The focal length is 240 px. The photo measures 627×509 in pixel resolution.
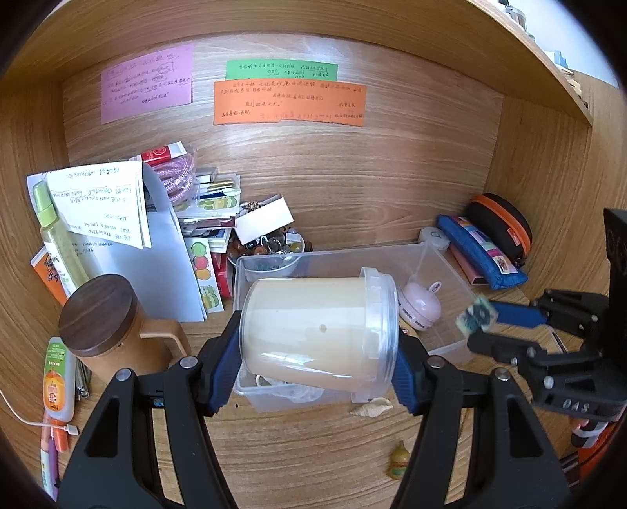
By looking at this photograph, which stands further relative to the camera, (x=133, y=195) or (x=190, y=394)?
(x=133, y=195)

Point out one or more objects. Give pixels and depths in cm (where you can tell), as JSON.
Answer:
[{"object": "wooden-lidded mug", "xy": [106, 317]}, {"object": "shell", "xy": [370, 407], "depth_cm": 19.2}]

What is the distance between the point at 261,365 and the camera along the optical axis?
10.0 centimetres

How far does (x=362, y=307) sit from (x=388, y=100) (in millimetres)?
325

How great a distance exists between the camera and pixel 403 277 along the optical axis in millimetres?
335

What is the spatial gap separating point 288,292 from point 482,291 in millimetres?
388

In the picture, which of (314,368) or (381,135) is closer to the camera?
(314,368)

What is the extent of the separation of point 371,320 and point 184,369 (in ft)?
0.24

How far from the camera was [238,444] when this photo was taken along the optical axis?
0.529 ft

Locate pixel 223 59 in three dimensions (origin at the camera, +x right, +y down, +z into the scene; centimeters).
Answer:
(-11.1, -24.2, 21.0)

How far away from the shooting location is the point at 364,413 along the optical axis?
0.628 feet

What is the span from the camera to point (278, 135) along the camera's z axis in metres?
0.29

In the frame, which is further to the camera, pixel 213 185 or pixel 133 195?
pixel 213 185

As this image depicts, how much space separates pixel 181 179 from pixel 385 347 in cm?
23.6

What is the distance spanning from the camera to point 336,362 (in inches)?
3.64

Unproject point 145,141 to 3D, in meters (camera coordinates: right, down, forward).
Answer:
(-0.228, -0.154, 0.242)

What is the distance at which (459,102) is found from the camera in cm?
29.9

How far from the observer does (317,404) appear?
19.8 centimetres
